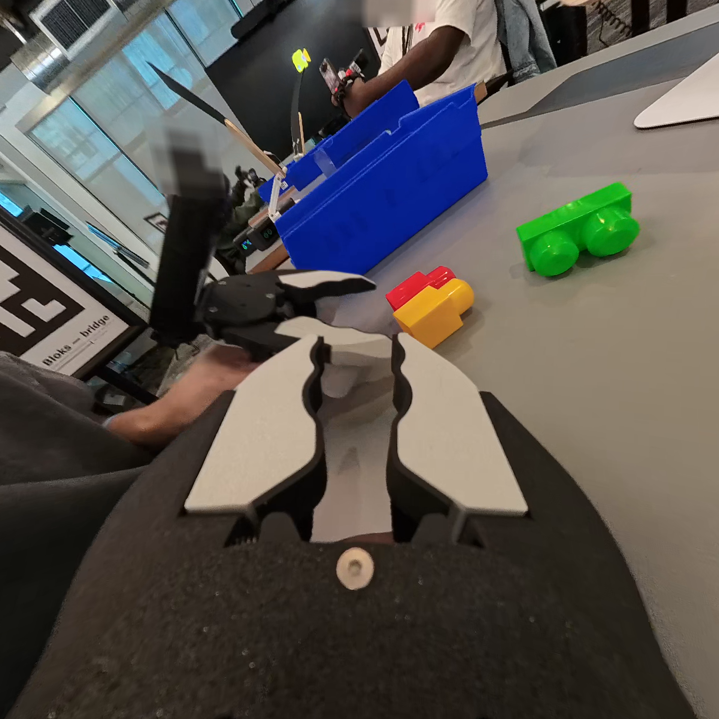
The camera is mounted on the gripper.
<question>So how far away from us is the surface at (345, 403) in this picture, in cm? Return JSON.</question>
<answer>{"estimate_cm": 25.6}</answer>
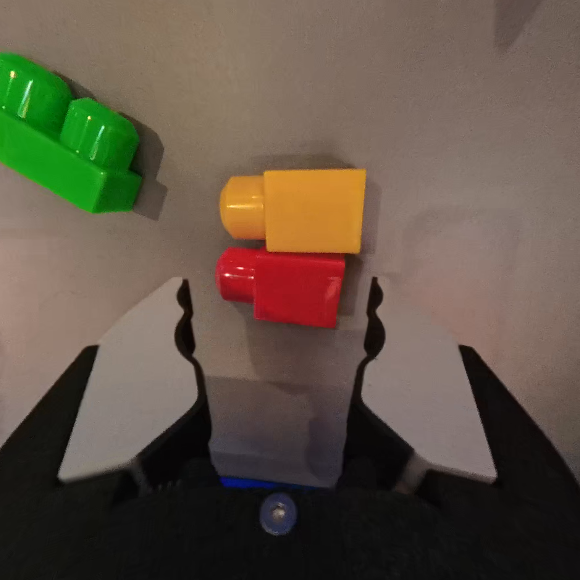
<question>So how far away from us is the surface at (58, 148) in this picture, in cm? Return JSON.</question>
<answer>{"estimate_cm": 12.1}</answer>
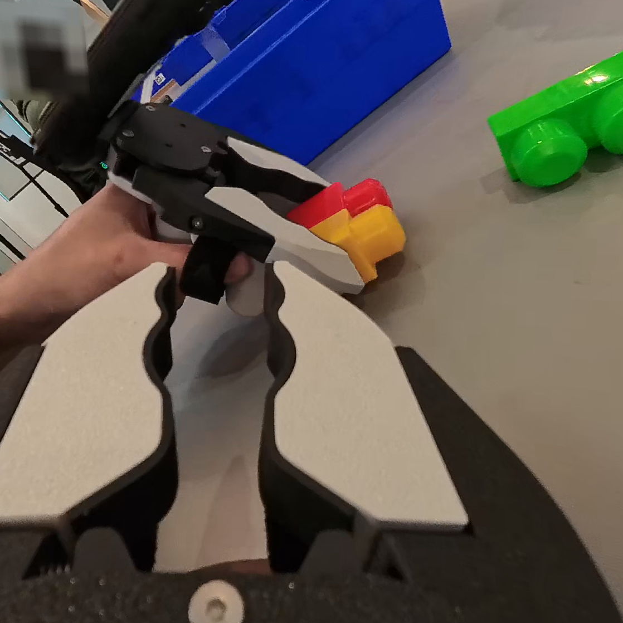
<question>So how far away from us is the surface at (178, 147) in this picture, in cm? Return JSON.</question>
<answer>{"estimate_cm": 21.9}</answer>
